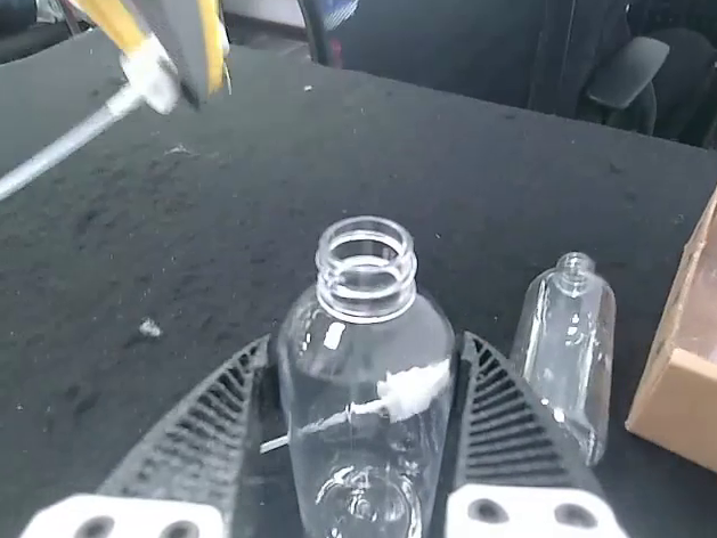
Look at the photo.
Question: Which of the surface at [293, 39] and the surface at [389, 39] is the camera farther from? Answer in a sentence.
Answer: The surface at [293, 39] is the farther one.

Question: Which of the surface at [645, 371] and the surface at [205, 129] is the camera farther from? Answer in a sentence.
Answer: The surface at [205, 129] is the farther one.

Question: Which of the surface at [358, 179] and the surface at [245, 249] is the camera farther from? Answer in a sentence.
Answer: The surface at [358, 179] is the farther one.

